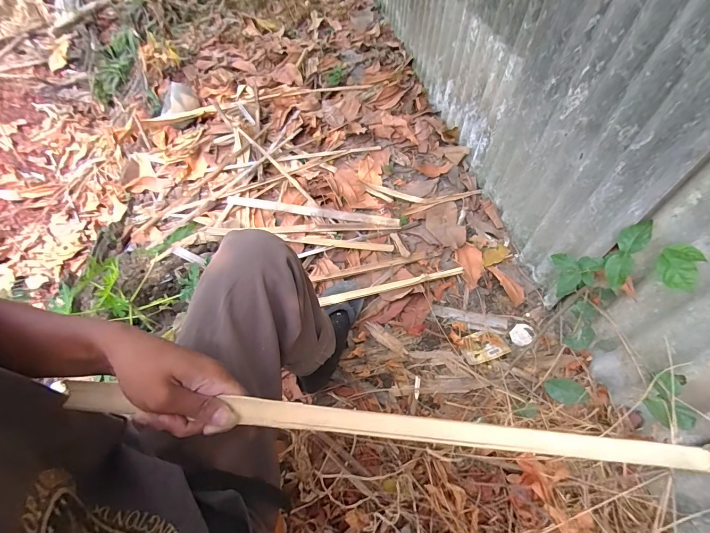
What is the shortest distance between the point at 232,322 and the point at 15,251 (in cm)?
164.2

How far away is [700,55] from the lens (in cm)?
46.8

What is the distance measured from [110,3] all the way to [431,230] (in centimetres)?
236.7

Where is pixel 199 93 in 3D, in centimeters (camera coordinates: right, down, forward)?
(-74.1, -82.4, 160.6)

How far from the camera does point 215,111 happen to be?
147.4cm

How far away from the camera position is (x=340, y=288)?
90.0 cm

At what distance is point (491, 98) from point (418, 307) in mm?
712

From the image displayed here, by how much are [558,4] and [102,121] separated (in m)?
2.176

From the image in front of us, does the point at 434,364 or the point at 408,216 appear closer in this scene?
the point at 434,364

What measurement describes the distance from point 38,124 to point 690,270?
283.6 cm

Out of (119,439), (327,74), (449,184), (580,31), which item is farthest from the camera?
(327,74)

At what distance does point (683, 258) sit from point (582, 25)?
0.496 m

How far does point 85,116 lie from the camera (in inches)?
74.85

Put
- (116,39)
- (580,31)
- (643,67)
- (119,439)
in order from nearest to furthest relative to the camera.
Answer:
(119,439) < (643,67) < (580,31) < (116,39)

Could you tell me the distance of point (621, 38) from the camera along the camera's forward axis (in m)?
0.588

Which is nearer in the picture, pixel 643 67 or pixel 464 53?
pixel 643 67

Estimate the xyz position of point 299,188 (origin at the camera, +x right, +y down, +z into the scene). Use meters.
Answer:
(-0.192, -0.272, 1.167)

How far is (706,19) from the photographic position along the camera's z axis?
0.457 metres

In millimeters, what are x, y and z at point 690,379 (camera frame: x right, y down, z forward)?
(567, 191, 548)

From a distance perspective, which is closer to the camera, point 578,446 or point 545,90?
point 578,446

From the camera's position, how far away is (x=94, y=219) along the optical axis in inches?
56.81

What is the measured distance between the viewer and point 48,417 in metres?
0.286

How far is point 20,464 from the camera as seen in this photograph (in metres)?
0.235
